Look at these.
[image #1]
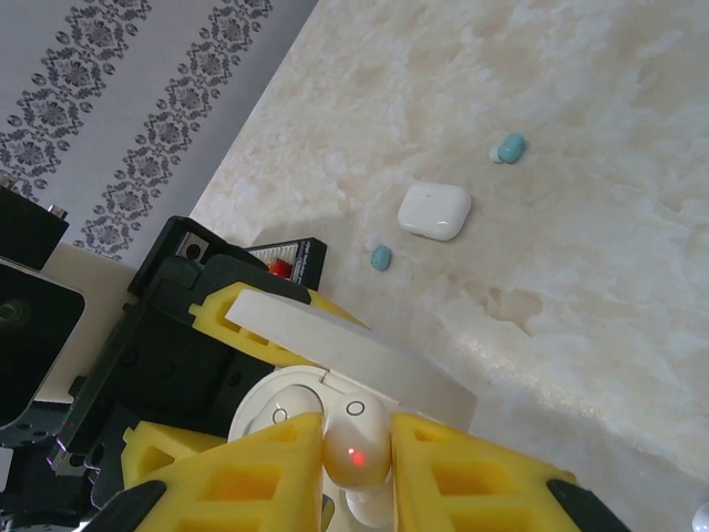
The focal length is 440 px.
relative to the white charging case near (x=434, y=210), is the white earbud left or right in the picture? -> Left
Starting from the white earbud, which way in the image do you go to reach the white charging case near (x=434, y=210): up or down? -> Up
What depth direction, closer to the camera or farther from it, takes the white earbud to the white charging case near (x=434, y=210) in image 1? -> Farther
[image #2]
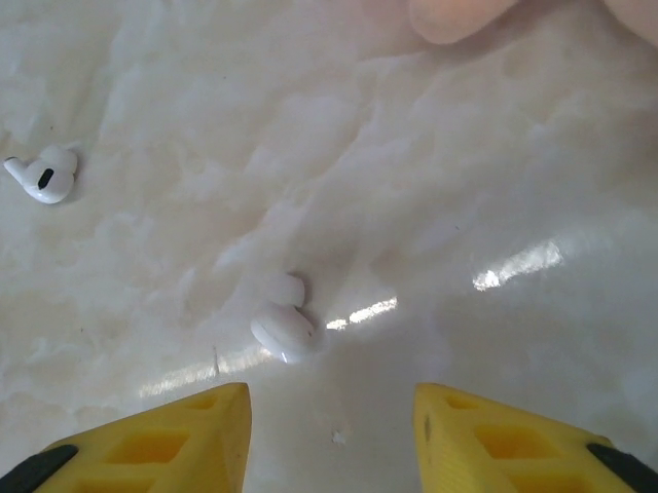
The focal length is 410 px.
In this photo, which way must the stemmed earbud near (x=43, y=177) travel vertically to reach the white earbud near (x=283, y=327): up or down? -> Down
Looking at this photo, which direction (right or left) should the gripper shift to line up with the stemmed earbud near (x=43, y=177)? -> Left
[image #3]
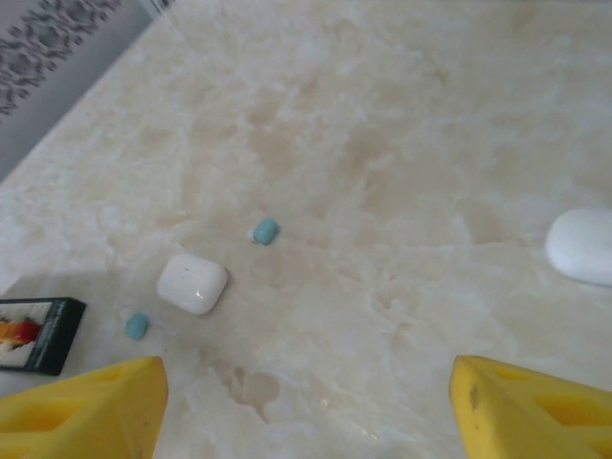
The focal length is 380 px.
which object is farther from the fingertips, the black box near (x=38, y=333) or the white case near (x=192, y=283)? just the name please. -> The black box
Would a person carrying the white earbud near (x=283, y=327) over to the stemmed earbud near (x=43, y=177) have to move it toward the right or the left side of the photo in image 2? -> Left
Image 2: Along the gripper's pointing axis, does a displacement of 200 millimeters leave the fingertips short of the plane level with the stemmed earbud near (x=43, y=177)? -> No
